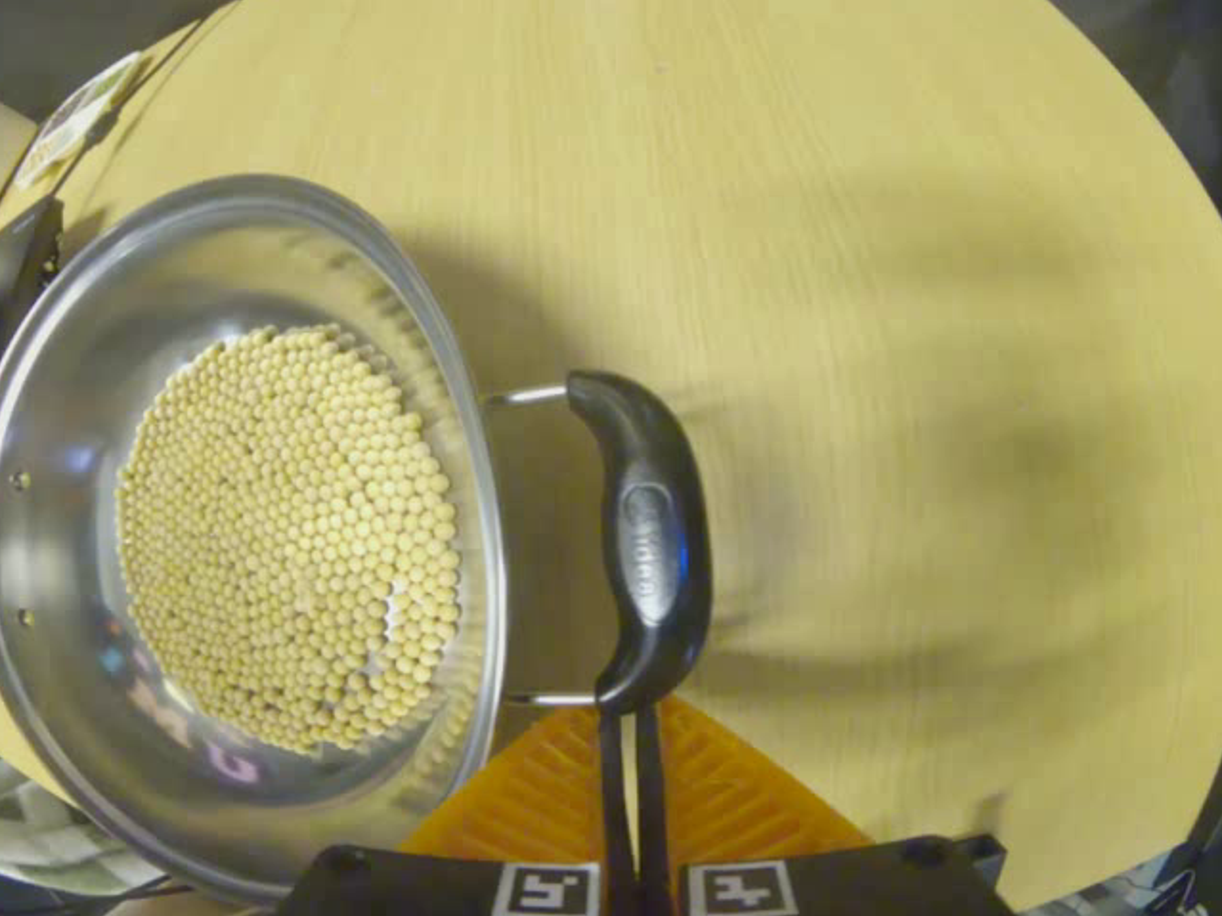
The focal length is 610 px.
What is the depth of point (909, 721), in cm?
16.6
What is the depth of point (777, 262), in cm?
20.6
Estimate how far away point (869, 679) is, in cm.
17.1
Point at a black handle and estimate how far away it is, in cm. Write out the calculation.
Location: (654, 544)
Edges: (603, 542), (706, 532)
Span in pixels = √((706 − 603)² + (542 − 532)²) = 103 px
Physical span ≈ 2.0 cm
Depth = focal length × physical span / span in pixels = 610 × 2.0 / 103 = 11.8 cm
